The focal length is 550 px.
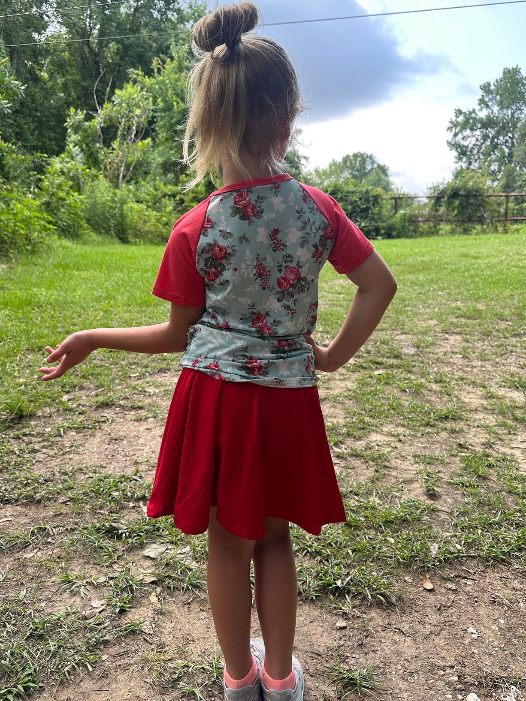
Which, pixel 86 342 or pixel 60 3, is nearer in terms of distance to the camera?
pixel 86 342

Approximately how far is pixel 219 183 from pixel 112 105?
1701cm

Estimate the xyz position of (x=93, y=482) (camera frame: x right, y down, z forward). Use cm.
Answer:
(-71, 55, 235)

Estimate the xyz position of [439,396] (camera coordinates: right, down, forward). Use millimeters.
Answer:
(1110, 286, 3484)

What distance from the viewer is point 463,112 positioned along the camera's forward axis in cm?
4592

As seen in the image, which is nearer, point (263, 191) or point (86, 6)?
point (263, 191)

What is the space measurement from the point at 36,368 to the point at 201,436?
284 cm

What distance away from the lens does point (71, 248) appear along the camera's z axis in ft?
27.7

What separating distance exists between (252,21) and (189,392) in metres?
0.73

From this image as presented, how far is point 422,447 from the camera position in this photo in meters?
2.77

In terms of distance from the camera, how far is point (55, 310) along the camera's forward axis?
16.2 feet

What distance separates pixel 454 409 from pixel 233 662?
90.4 inches

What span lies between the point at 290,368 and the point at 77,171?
1180cm

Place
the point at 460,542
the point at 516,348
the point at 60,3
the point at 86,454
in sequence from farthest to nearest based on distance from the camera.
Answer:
the point at 60,3
the point at 516,348
the point at 86,454
the point at 460,542

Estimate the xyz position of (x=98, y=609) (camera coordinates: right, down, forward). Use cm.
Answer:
(-49, 78, 168)

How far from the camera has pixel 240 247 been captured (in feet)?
3.52

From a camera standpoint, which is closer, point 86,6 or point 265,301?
point 265,301

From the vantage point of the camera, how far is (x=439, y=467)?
256cm

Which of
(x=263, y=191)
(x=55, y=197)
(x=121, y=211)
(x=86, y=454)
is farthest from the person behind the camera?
(x=121, y=211)

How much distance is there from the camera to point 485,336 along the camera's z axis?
15.7 feet

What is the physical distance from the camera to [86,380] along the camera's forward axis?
11.6ft

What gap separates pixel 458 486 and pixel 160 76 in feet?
61.3

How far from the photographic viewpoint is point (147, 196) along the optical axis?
13.8 meters
